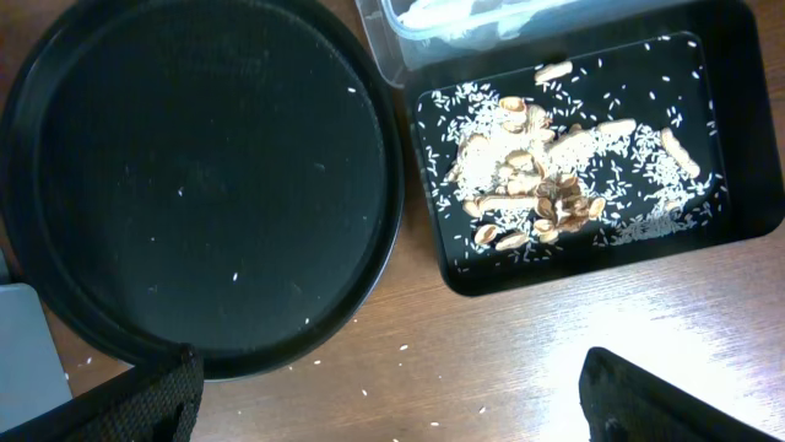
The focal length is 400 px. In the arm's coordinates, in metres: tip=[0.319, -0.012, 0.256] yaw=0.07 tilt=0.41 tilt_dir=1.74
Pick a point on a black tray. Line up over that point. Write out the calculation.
Black tray: pixel (699, 34)
Where the gripper would land: (403, 253)
Gap right in the image: about 0.250 m
Gap up in the image: about 0.190 m
Image right, in the arm's axes = (cos(yaw), sin(yaw)) = (cos(0.07), sin(0.07)) = (0.998, 0.070)
Image up, in the arm's axes = (-sin(yaw), cos(yaw)) = (-0.070, 0.998)
Move = gap right * image right + gap up * image up = 0.250 * (0.998, 0.070) + 0.190 * (-0.070, 0.998) = (0.236, 0.207) m
New position = tip + move = (0.319, -0.012) + (0.236, 0.207) = (0.555, 0.195) m
Distance to move = sqrt(0.236^2 + 0.207^2) = 0.314 m
Lined up to begin with (within 0.02 m)? 0.314 >= 0.02, so no
